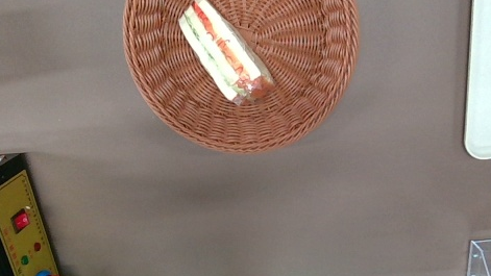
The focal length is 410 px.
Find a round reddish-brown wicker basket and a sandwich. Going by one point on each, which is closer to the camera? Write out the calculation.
Round reddish-brown wicker basket: pixel (173, 102), depth ≈ 55.1 cm
Sandwich: pixel (226, 48), depth ≈ 46.4 cm
Comparison: 46.4 < 55.1
Closer to the camera: sandwich
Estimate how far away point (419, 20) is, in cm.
55.0
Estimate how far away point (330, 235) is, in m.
0.67
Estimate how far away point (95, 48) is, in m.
0.56
